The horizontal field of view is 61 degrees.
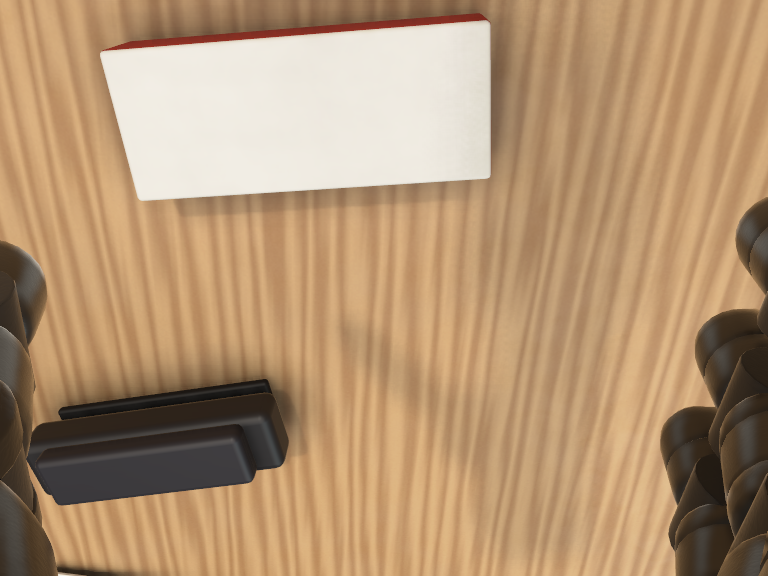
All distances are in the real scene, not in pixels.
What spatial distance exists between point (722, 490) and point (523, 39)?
319 mm

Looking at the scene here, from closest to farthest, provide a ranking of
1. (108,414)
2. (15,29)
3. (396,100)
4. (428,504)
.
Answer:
(396,100)
(15,29)
(108,414)
(428,504)

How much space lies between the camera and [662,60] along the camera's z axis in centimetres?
39.8

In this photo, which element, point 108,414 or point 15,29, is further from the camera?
point 108,414

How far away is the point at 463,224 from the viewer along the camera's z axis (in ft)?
1.48

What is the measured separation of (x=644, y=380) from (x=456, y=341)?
0.15m

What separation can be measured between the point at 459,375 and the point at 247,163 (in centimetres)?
23.6

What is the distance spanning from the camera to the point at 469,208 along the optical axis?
446 millimetres

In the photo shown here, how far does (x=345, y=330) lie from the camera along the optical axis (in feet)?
1.62

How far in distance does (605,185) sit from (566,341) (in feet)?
0.41

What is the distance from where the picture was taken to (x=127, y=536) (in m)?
0.61

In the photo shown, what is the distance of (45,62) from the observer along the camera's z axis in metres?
0.41

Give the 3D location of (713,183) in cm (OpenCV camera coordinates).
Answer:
(22.1, -7.0, 43.3)

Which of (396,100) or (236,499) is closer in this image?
(396,100)

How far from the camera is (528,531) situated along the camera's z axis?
58.8cm

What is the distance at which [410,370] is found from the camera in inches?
20.09

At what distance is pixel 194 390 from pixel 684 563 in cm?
44.2

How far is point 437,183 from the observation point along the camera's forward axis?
1.440 ft

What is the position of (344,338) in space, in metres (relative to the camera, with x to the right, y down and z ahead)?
(-0.030, 0.039, 0.498)

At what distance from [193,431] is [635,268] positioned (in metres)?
0.34

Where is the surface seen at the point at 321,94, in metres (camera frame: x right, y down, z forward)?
(-0.036, -0.111, 0.370)

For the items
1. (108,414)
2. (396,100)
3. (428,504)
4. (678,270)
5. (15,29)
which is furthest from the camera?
(428,504)

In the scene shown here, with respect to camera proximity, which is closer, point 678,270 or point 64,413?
point 678,270
